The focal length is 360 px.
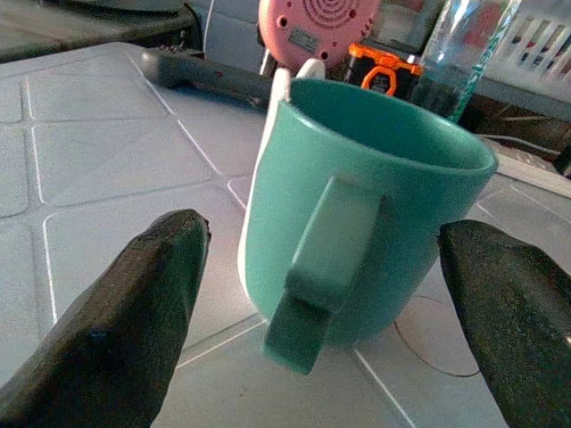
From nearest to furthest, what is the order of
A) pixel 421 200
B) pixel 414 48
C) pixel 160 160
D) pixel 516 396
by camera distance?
1. pixel 516 396
2. pixel 421 200
3. pixel 160 160
4. pixel 414 48

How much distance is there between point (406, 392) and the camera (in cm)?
14.2

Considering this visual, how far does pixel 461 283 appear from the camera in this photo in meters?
0.087

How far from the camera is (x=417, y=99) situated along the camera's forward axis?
40.4 cm

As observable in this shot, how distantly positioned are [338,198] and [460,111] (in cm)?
38.1

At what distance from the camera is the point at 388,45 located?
47.0 cm

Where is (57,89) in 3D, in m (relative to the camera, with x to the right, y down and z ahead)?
(-0.186, -0.096, 0.294)

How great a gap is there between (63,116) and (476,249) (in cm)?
27.8

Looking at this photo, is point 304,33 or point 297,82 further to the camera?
point 304,33

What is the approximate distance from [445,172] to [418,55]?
17.44 inches

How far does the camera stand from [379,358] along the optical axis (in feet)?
0.500

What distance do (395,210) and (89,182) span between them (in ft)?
0.565

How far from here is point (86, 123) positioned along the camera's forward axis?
0.843ft

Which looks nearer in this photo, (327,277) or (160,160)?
(327,277)

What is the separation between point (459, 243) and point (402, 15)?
456mm

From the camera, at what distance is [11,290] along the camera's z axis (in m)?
0.134

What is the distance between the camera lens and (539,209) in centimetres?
35.7

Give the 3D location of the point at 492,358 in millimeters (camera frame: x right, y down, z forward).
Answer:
(43, 31, 74)

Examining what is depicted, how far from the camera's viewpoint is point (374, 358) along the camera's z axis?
0.152 metres

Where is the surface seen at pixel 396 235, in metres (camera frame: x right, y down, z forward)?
(0.033, 0.008, 0.107)

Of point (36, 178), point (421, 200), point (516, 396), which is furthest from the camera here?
point (36, 178)

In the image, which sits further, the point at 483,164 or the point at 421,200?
the point at 483,164

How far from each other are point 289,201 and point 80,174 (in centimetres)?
14.9
